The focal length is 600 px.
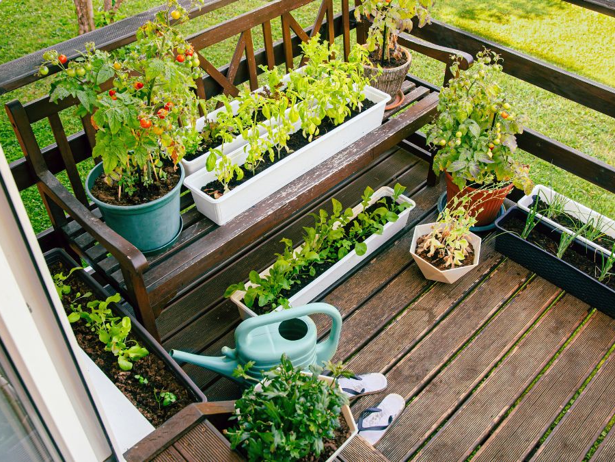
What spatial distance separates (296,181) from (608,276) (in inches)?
53.6

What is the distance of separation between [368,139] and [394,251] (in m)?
0.54

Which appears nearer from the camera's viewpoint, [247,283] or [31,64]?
[31,64]

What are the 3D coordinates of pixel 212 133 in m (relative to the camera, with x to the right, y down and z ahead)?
(-0.37, -0.38, 2.34)

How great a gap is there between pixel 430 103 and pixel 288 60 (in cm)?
68

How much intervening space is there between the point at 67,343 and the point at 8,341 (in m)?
0.13

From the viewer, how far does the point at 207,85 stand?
8.44 ft

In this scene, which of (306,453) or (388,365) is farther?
(388,365)

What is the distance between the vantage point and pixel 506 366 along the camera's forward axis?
236 centimetres

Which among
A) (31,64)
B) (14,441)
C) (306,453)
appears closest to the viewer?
(14,441)

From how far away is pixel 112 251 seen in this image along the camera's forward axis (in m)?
1.87

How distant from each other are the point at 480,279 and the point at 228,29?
150 centimetres

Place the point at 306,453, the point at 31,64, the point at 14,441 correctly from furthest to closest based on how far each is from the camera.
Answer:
the point at 31,64
the point at 306,453
the point at 14,441

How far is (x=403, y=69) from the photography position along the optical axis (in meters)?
2.69

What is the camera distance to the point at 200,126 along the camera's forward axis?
2.36m

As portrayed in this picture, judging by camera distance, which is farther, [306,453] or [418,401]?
[418,401]

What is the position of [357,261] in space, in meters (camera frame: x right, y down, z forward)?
(0.22, 0.13, 2.63)

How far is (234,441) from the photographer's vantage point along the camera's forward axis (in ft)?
5.01

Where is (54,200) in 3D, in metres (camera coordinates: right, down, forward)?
(-0.88, -0.11, 2.09)

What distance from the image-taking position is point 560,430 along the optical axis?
216cm

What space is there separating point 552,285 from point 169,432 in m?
1.81

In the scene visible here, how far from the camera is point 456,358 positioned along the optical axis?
238cm

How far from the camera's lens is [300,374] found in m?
1.64
